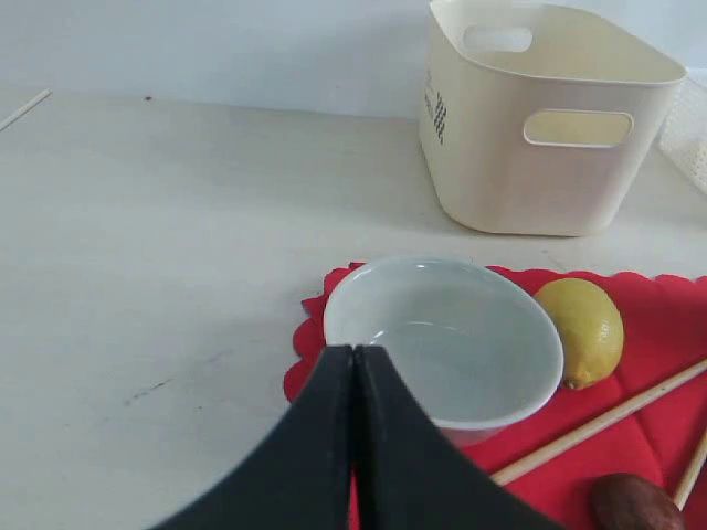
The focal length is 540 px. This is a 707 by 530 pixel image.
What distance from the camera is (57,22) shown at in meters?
0.597

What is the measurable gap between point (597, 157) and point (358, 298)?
0.713 feet

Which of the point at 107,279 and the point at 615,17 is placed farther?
the point at 615,17

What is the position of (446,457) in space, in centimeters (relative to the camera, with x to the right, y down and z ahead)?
(1.3, 3.0, 7.5)

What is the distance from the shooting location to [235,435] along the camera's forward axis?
289 mm

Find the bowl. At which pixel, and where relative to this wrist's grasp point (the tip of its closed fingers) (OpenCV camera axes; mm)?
(442, 343), offset (55, 33, 221)

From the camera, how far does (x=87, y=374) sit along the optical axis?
1.030 feet

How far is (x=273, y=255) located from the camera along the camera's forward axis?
0.416 meters

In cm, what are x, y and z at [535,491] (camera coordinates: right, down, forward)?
(8.9, 12.2, 26.6)

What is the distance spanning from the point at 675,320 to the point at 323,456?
0.374 m

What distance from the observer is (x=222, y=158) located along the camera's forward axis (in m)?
0.539

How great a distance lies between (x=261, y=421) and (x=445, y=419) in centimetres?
10.0

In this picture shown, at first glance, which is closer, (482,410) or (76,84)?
(482,410)

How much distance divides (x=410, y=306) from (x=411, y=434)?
0.268 meters

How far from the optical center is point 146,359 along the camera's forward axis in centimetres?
32.6

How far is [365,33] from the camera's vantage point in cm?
59.3

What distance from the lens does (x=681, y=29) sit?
1.910 ft

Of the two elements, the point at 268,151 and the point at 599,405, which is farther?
the point at 268,151
